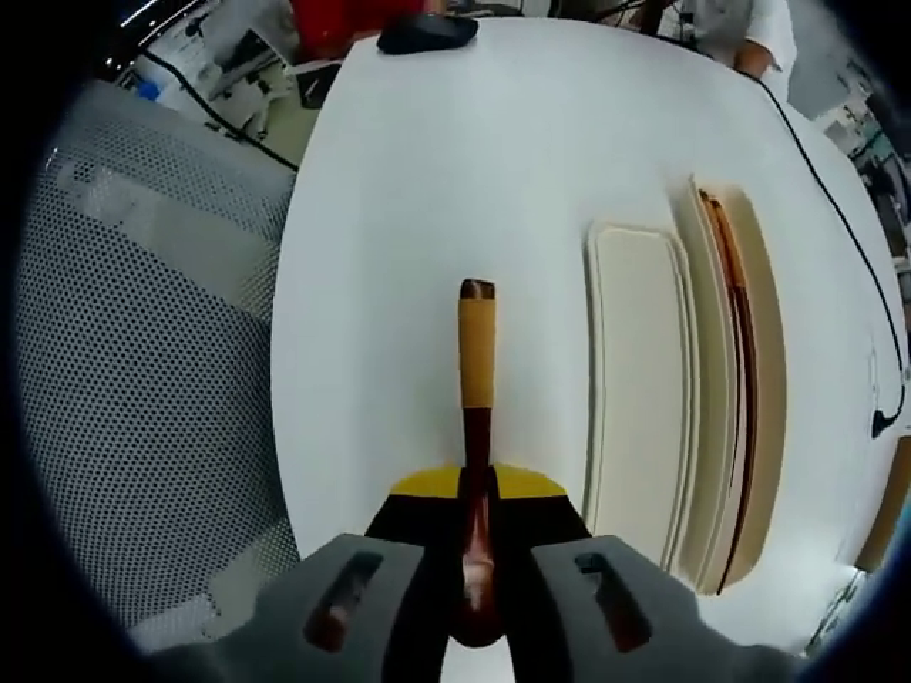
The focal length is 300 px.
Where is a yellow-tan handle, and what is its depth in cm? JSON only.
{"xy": [478, 295], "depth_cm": 12.9}
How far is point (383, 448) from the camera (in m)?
0.13
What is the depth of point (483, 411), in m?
0.12
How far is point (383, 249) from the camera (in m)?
0.15
